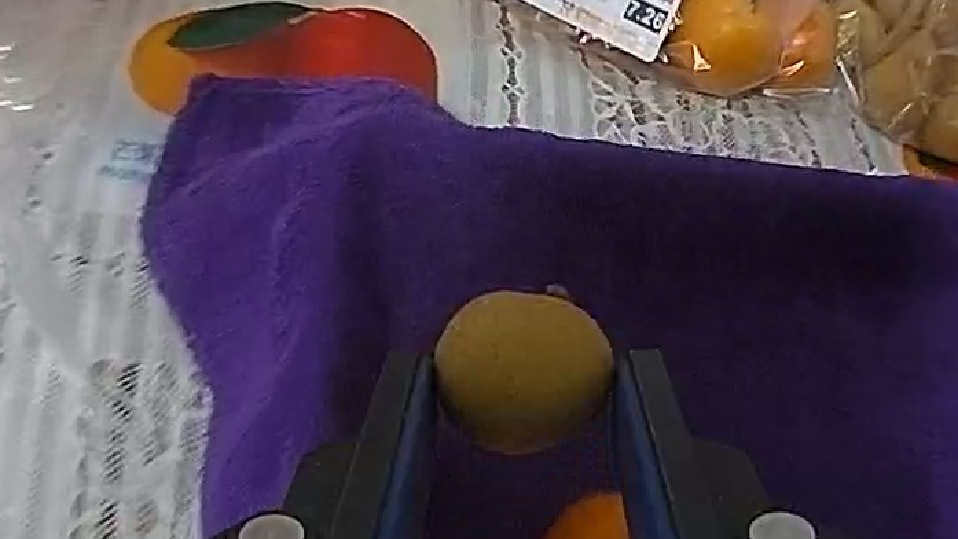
Dragging the purple cloth at <811, 281> to the right in the image: away from the centre or toward the centre?
A: away from the centre
B: toward the centre
A
If you pull the purple cloth at <811, 281> toward the centre of the photo, on which side of it are you, left or right?
A: left
B: right
A
